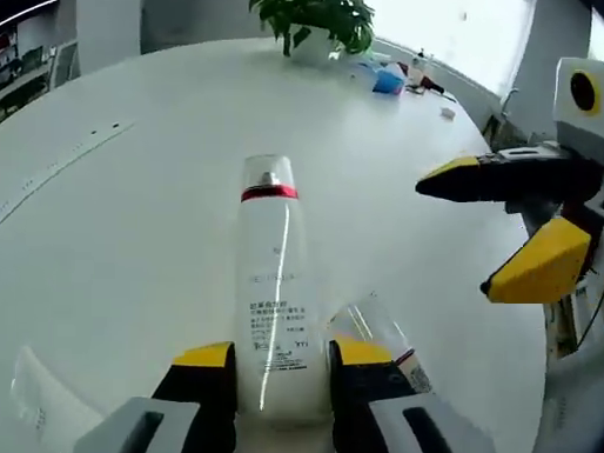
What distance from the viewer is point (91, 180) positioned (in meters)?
0.17

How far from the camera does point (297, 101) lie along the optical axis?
0.37m

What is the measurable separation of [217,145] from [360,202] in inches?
6.14

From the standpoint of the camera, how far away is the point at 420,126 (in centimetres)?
43.8

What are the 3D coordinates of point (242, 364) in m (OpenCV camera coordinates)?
(-0.022, 0.054, 0.084)

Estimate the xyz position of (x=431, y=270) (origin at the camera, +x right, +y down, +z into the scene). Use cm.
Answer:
(11.0, 3.6, 18.8)

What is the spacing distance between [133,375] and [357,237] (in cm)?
18.2

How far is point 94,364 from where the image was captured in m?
0.09

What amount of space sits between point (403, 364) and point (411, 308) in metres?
0.06

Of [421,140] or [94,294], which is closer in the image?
[94,294]

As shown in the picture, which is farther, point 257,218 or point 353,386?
point 257,218

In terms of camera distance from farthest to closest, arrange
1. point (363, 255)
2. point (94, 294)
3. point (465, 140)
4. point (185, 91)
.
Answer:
point (465, 140)
point (185, 91)
point (363, 255)
point (94, 294)

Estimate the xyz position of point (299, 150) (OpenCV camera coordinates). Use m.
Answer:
(-0.003, -0.083, 0.263)

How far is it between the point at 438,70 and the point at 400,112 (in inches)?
69.42

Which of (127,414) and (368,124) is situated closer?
(127,414)

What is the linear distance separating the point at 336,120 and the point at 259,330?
0.33 metres

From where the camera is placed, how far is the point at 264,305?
3.95 inches

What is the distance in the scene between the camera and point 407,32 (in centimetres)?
147.2

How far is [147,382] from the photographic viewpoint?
9.3cm

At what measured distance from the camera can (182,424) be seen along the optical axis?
45 mm

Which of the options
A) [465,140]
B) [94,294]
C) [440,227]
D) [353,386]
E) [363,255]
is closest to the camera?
[353,386]

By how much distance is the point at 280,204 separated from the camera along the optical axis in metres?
0.14

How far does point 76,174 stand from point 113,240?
0.397 ft
